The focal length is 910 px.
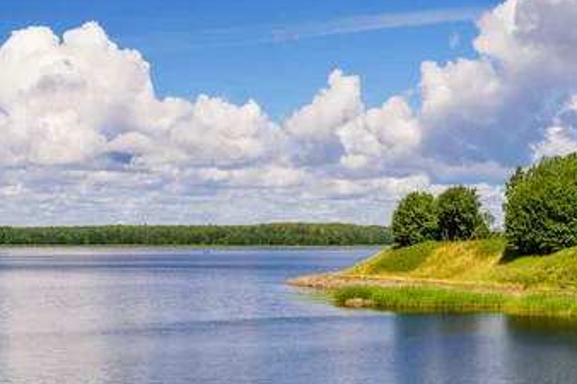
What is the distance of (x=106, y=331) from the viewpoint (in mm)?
78534

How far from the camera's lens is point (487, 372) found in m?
55.5

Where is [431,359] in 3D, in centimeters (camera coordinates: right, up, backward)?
(978, -1149, -6186)

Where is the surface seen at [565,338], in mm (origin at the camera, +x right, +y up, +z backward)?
(23014, -12188, -74819)

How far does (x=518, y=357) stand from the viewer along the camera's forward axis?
6274 cm

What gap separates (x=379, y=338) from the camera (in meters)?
74.9

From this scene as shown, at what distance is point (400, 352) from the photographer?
65.6 metres

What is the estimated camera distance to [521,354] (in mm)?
64608

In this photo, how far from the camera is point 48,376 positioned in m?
52.9

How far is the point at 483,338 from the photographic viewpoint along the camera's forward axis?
7460 cm

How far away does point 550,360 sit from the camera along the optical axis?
61.1m

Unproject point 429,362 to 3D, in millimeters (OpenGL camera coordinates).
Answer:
(9395, -11393, -60111)
